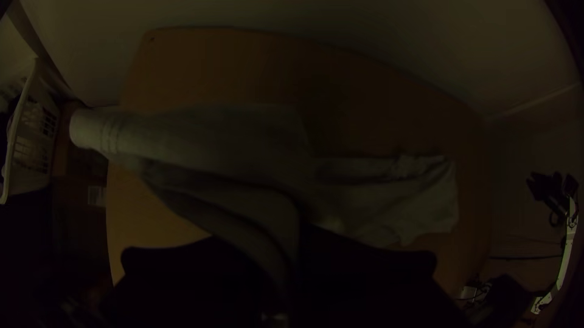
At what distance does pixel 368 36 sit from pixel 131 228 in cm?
57.7

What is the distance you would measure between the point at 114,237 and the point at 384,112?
0.537 meters

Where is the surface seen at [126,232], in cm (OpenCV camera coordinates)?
(-22.0, 9.6, 23.3)

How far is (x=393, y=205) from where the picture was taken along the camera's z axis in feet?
1.084

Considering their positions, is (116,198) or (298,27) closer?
(116,198)

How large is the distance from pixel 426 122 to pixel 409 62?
174mm

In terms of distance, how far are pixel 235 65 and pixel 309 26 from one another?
185mm

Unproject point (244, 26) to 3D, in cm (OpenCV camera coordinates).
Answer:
(-6.9, -28.5, 35.4)

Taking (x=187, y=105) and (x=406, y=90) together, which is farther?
(x=406, y=90)

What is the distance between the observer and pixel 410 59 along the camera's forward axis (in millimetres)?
430

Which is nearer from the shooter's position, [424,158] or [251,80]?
[251,80]

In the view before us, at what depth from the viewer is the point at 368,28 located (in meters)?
0.349

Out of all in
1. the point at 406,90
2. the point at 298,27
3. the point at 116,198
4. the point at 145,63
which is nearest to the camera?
the point at 116,198

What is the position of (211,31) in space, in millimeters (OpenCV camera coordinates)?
(-128, -257, 326)

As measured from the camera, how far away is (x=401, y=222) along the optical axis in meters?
0.328

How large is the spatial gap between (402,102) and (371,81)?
9.6 centimetres

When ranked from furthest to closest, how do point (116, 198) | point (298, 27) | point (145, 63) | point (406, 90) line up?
point (406, 90), point (298, 27), point (145, 63), point (116, 198)

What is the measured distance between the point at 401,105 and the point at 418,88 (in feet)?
0.408

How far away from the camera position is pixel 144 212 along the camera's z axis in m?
0.247

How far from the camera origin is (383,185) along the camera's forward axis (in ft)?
1.110

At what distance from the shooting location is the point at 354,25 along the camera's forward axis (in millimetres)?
347

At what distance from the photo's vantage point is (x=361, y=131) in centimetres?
36.3

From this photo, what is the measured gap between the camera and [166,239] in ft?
0.819
